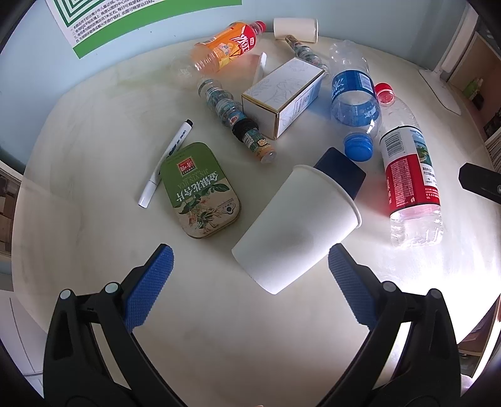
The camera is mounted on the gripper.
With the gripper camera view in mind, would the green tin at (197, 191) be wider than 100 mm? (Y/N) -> N
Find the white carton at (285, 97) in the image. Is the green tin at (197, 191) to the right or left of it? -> left
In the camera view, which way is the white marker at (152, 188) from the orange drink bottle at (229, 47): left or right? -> left
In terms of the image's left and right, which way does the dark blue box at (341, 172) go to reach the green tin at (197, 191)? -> left
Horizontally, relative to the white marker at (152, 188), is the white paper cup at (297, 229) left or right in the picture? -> right
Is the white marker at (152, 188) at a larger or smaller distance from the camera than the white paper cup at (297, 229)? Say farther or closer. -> farther
